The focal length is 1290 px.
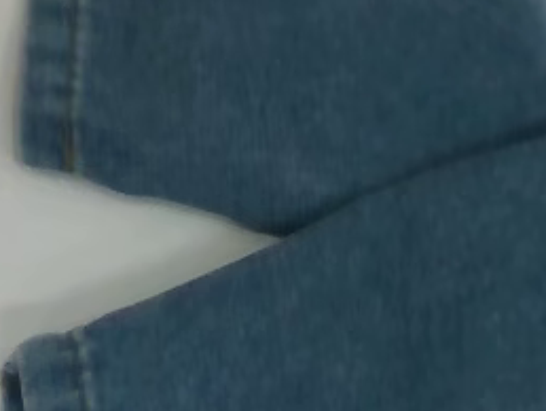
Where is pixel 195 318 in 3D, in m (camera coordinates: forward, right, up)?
(0.378, -0.022, -0.033)

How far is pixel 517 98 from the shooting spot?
1.436 feet

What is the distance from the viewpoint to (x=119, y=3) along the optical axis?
413 mm

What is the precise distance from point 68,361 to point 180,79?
98 millimetres

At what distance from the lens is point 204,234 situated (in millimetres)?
401

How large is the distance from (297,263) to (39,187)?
7.9 cm

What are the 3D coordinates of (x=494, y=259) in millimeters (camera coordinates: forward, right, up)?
(402, 69, -17)

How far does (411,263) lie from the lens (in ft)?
1.31

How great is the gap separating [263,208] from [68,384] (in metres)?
0.08

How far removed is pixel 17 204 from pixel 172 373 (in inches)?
2.69

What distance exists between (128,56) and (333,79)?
65 millimetres

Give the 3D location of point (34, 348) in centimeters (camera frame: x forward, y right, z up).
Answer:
(36.2, -6.5, -4.0)

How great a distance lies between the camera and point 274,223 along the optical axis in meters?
0.40

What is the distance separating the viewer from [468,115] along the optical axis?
42.9cm

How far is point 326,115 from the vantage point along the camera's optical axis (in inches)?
16.38

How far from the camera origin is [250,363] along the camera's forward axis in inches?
14.98

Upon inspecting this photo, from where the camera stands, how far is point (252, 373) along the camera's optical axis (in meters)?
0.38
